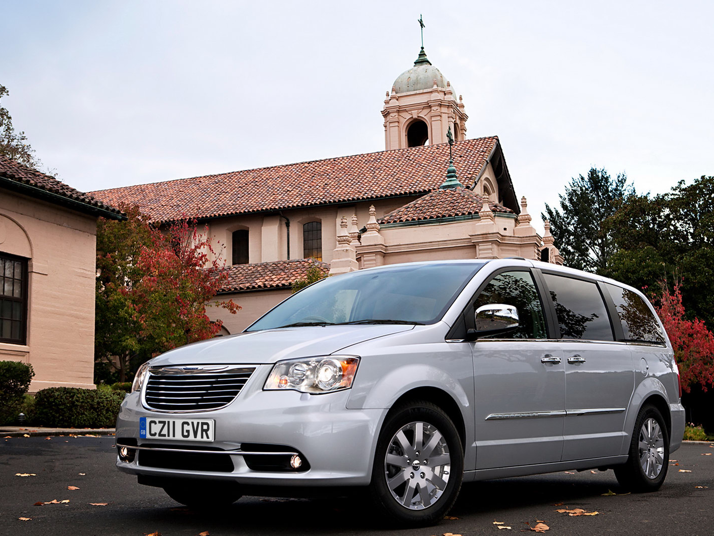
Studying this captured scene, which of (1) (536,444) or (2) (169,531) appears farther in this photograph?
(1) (536,444)

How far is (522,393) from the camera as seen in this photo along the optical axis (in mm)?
6079

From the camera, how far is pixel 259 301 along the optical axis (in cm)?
3351

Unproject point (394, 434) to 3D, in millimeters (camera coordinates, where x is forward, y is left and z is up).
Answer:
(5119, -234, -1030)

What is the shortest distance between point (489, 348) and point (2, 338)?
51.9 feet

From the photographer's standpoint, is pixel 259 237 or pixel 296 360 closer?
pixel 296 360

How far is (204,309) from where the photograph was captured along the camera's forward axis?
2800 cm

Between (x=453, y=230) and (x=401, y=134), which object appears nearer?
(x=453, y=230)

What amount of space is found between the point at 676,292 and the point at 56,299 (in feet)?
78.4

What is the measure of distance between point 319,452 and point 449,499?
110 centimetres

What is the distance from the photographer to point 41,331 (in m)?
20.0

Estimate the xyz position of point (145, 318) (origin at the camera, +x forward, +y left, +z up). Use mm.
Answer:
(27286, 6956, -1648)

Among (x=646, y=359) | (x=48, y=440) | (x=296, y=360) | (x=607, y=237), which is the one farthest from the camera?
(x=607, y=237)

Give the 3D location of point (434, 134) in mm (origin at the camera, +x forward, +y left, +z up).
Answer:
(46866, -4427, 7580)

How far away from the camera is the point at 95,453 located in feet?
36.9

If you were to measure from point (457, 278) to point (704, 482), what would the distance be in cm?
436

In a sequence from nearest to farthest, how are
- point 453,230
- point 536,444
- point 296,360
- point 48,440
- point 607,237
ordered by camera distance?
point 296,360 < point 536,444 < point 48,440 < point 453,230 < point 607,237

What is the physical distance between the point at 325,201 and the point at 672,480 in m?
29.3

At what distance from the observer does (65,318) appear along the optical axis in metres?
20.8

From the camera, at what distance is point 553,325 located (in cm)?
665

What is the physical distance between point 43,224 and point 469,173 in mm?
19464

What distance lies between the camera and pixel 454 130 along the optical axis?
48.5 meters

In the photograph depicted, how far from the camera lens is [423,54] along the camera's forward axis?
54.6m
